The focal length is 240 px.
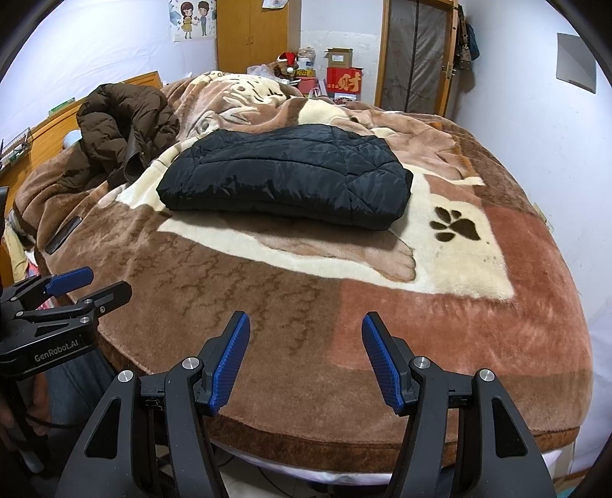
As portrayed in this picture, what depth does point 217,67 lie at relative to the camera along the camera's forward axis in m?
1.815

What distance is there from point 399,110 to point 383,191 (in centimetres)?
303.4

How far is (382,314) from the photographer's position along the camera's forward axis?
30.6cm

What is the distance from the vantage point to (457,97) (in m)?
1.860

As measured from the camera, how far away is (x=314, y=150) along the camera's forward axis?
39.9cm

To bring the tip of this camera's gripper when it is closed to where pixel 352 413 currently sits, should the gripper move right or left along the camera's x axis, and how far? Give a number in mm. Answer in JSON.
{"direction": "right", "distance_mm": 51}

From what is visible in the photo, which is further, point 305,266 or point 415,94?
point 415,94

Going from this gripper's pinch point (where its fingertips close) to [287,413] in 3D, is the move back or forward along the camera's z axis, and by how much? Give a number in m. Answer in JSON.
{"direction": "forward", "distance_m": 0.082}

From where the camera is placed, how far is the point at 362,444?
18.5 centimetres

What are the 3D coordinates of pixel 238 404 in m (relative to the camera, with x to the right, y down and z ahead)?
(-0.073, 0.162, 0.216)

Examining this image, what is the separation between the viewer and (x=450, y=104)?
2.000 m

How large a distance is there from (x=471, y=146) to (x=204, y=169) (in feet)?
2.972

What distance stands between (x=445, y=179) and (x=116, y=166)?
1.036 meters

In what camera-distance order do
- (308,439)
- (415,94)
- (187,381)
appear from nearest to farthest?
(187,381) < (308,439) < (415,94)

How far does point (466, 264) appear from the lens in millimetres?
353

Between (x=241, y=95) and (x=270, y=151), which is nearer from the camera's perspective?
(x=270, y=151)

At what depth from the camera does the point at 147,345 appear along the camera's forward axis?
0.249m

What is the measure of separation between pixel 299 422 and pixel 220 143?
570mm

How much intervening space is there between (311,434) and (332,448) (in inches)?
1.10

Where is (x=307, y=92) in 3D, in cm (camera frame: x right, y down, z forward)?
(3.2, -178.7, 210.8)

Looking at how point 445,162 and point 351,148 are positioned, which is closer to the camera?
point 351,148

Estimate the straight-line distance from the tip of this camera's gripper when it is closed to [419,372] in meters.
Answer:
0.072

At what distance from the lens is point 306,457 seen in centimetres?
18.2

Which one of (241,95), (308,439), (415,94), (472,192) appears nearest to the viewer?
(308,439)

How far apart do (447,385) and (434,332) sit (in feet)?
0.848

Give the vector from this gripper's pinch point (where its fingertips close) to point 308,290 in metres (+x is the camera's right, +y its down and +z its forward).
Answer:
(0.005, 0.010, 0.204)

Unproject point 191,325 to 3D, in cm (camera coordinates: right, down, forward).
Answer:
(-15.5, 9.2, 28.7)
